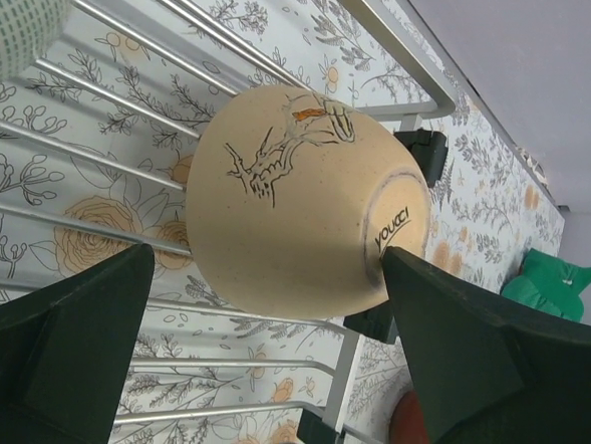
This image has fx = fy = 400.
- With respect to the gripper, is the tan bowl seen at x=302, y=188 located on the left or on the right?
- Right for the tan bowl seen at x=302, y=188.
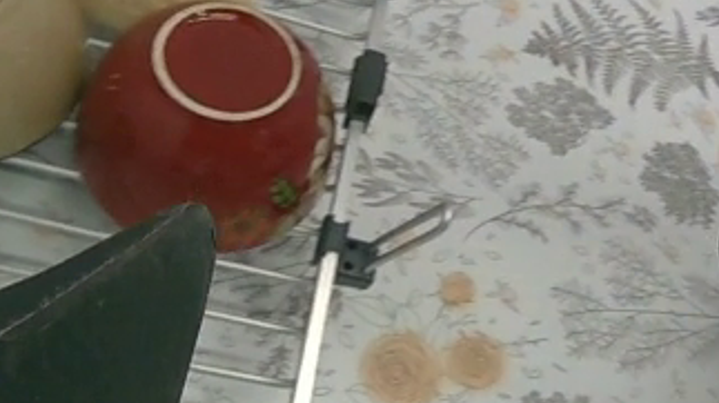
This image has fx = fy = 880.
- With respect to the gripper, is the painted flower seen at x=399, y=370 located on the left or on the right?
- Left for the painted flower seen at x=399, y=370.
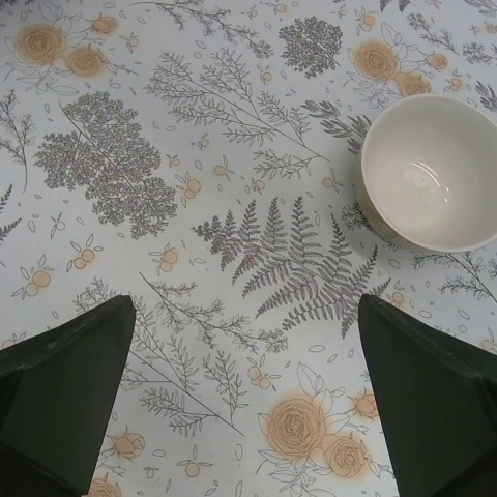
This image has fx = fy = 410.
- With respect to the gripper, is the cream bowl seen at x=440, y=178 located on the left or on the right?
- Right for the cream bowl seen at x=440, y=178.
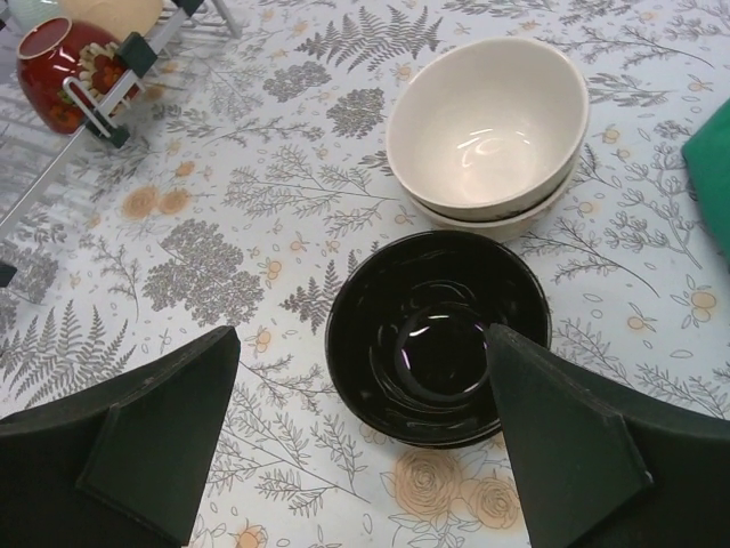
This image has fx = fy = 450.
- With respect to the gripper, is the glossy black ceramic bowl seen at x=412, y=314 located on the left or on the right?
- Right for the glossy black ceramic bowl seen at x=412, y=314.
